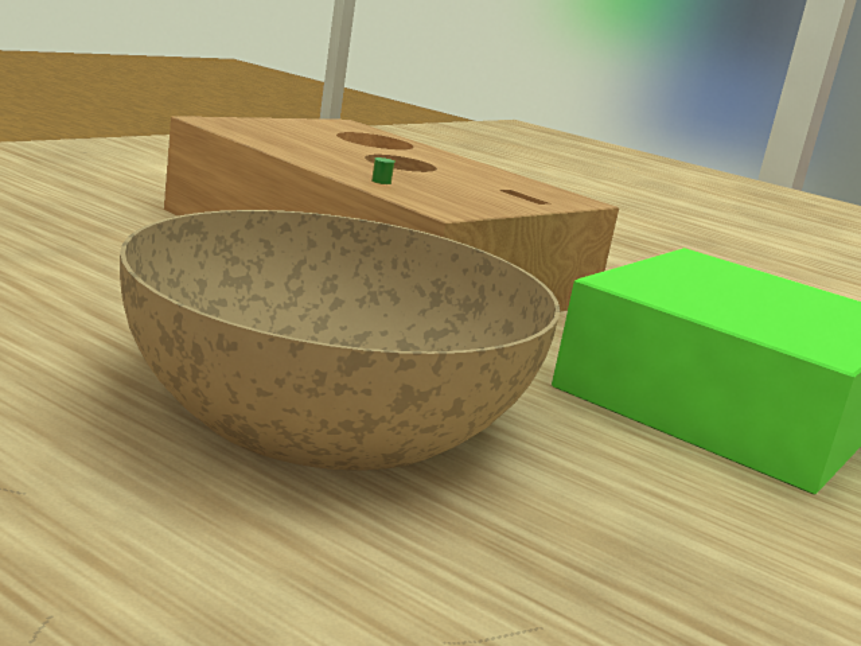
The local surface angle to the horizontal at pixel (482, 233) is 90 deg.
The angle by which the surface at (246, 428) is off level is 53 deg.
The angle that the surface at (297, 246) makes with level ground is 78 deg.
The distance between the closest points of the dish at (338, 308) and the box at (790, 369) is 1 inch.
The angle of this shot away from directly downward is 71 deg.
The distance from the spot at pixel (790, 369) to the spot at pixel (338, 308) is 6 inches.
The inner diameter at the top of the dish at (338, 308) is 5 inches.
